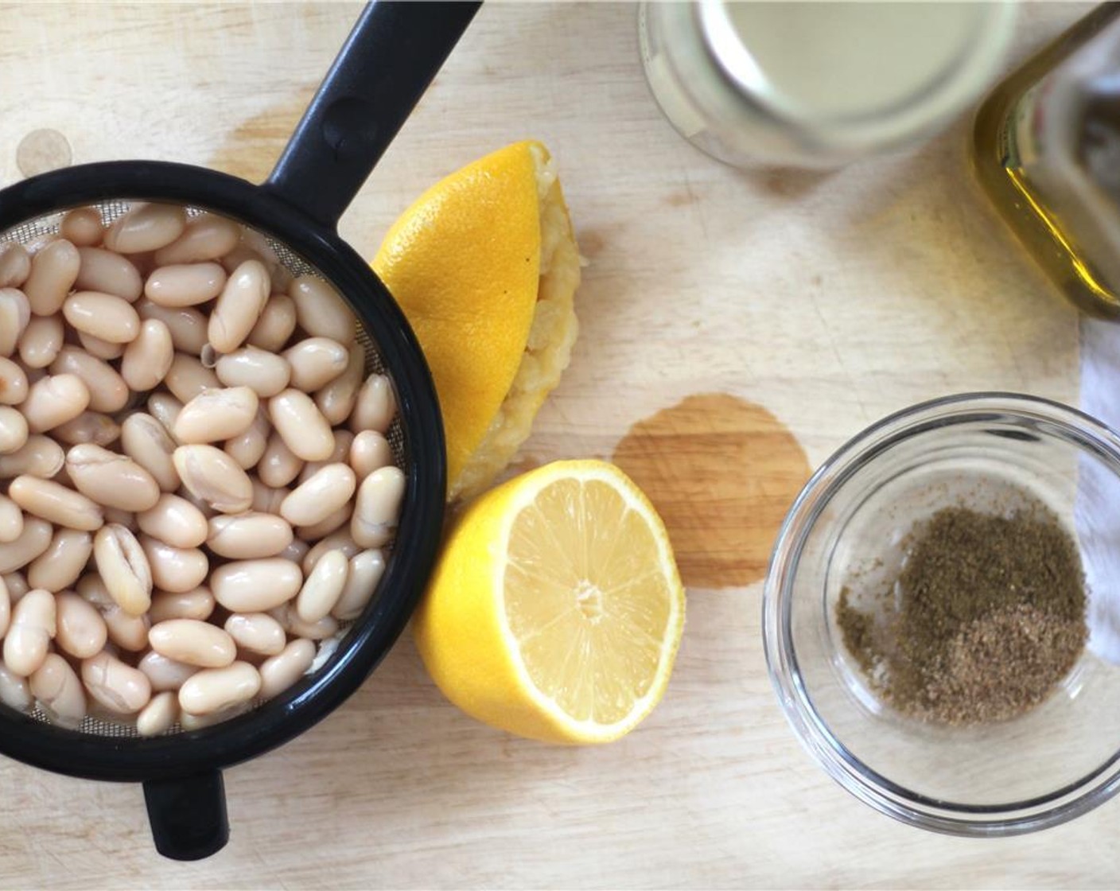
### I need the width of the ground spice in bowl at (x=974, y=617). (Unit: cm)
5.0 centimeters

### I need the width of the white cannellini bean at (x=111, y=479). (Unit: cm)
1.0 centimeters

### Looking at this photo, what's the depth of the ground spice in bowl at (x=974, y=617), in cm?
37.2 centimeters

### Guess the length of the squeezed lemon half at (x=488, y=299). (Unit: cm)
6.6 centimeters

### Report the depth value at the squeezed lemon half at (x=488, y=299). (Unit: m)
0.350 meters

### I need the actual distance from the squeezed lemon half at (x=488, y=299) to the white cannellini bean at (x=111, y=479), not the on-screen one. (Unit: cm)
7.8 centimeters

